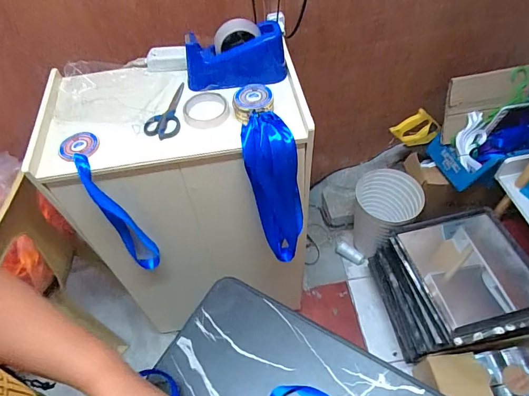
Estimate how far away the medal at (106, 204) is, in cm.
80.8
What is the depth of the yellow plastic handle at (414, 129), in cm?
121.3
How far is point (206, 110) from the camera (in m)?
0.725
